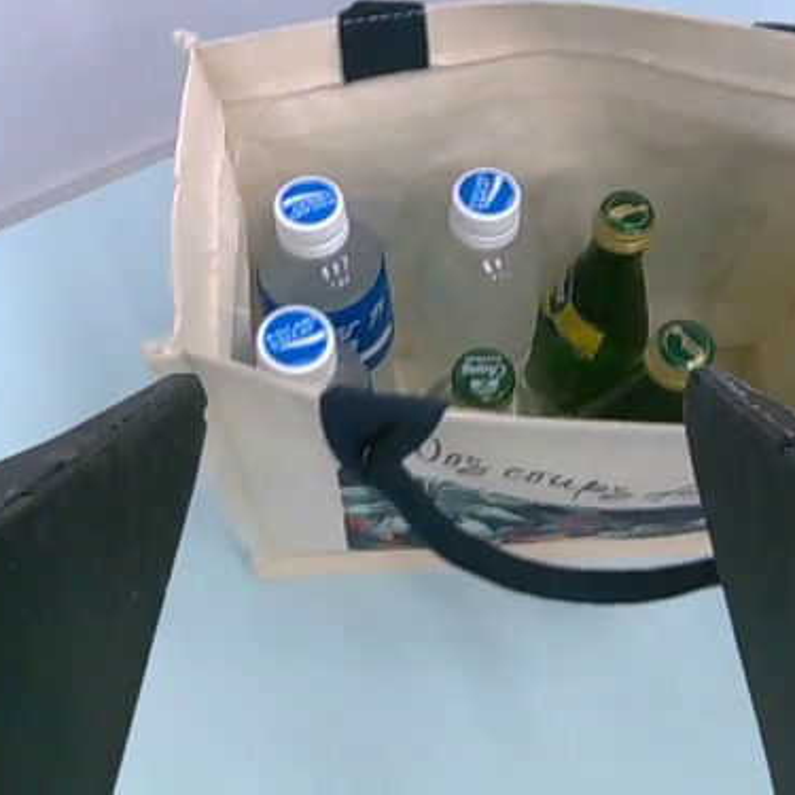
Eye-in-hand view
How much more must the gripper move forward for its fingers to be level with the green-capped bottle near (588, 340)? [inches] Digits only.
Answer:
6.7
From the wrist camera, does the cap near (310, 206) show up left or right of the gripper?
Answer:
left
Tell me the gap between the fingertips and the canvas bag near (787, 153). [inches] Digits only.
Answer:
11.5
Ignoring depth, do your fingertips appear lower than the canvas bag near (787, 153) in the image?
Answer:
Yes
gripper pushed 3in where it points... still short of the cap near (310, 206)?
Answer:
Yes
